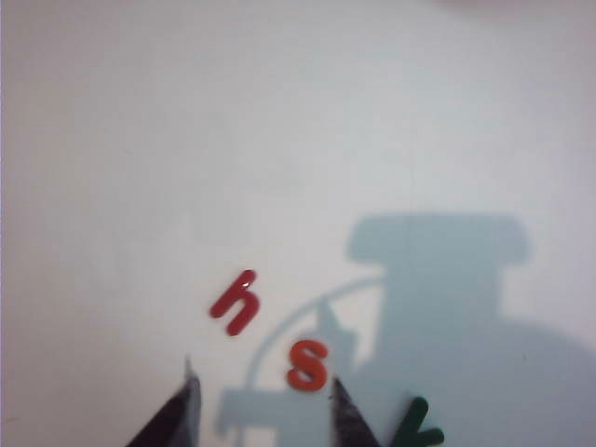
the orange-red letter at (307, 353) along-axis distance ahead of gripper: 9 centimeters
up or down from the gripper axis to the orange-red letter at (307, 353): down
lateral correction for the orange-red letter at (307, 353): 1 centimeter to the right
